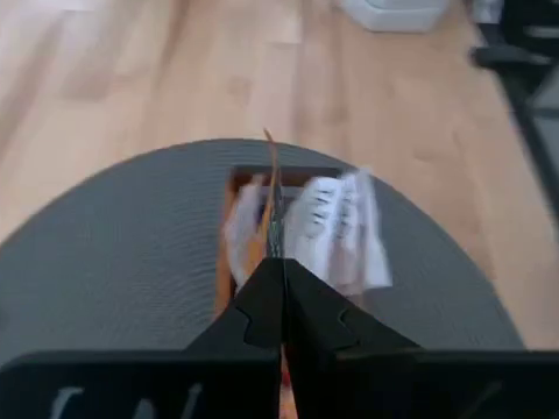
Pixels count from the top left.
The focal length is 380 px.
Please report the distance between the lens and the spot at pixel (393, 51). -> 40 centimeters
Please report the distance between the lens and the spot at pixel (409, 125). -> 35 centimeters
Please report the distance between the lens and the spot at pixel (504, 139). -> 34 centimeters
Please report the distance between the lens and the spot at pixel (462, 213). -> 30 centimeters
